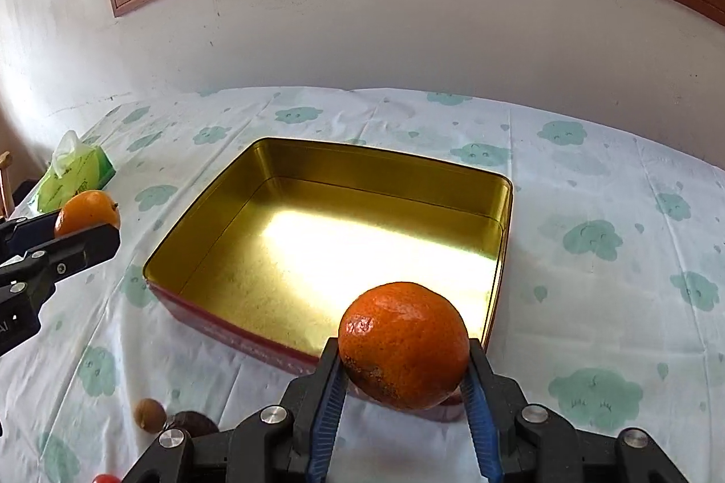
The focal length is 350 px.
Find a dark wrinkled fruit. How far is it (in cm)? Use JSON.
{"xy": [193, 423], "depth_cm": 16.1}
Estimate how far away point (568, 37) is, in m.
0.423
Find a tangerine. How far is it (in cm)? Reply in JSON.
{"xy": [402, 338], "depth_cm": 9.4}
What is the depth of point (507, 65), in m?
0.489
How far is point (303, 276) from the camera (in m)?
0.260
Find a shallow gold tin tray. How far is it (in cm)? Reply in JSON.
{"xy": [304, 224], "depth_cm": 29.3}
